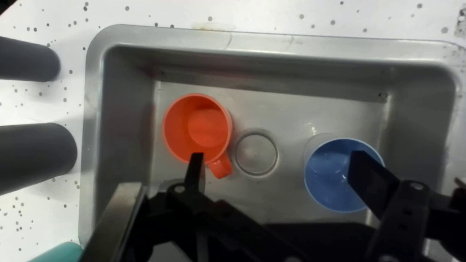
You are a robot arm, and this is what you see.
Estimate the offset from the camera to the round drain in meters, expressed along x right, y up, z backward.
(0.023, -0.018, -0.253)

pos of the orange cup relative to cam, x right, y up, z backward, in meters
(-0.034, 0.008, -0.258)

